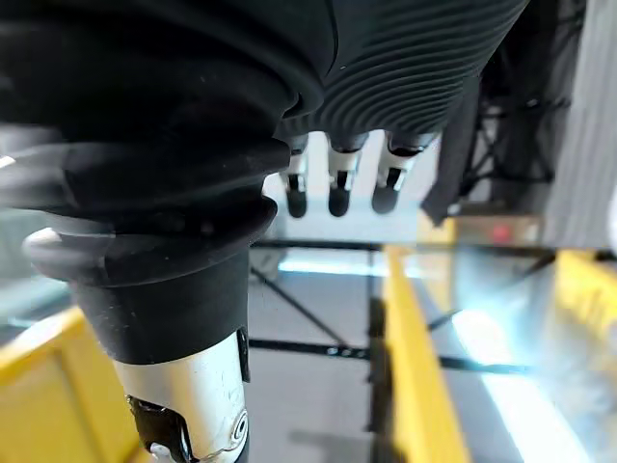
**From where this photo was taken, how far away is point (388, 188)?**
~15.6 centimetres

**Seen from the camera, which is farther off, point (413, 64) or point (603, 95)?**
point (603, 95)

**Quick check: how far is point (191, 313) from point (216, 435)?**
~3.8 centimetres

